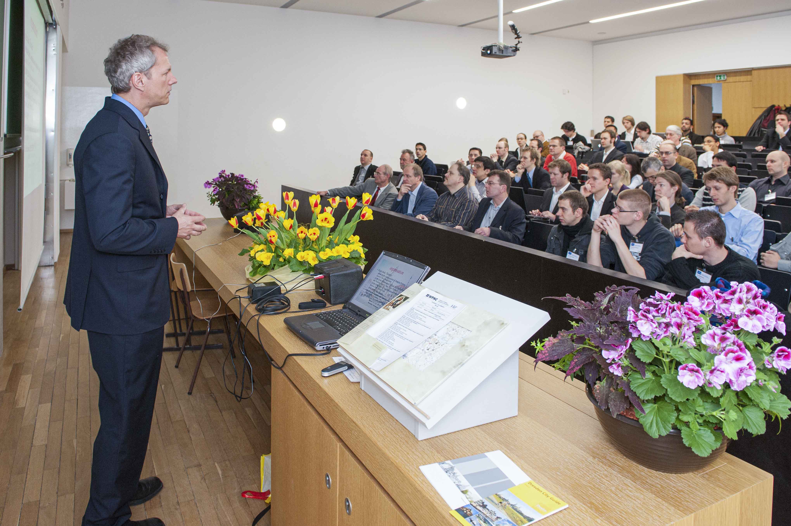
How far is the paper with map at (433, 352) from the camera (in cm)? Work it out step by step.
Opposite edges: (338, 342), (506, 323)
Real size: about 38.5 cm
Size in the image = sqrt((506 - 338)^2 + (342 - 323)^2) = 169 px
Focal length: about 590 px
Depth = focal length * real size / size in the image = 590 * 38.5 / 169 = 134.4 cm
